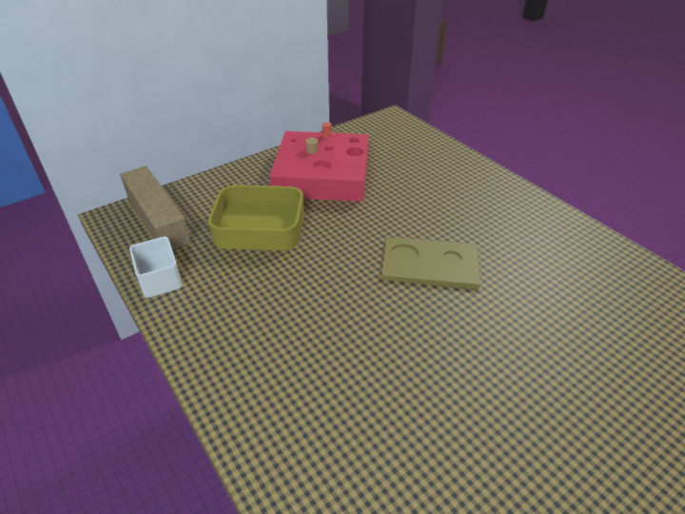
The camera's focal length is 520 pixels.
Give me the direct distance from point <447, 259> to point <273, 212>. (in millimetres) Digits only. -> 307
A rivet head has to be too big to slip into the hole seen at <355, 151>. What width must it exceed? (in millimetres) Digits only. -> 33
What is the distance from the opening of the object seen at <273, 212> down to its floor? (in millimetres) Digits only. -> 36
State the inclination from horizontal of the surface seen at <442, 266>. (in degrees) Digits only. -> 1
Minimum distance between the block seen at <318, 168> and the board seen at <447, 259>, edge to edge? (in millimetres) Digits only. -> 115
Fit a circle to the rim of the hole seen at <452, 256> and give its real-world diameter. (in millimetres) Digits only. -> 29
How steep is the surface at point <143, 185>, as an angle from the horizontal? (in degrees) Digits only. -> 0
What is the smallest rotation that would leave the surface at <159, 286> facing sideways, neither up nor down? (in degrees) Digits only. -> 0
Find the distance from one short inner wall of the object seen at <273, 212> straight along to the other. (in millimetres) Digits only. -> 134
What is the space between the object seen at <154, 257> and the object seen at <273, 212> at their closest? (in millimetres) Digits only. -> 67
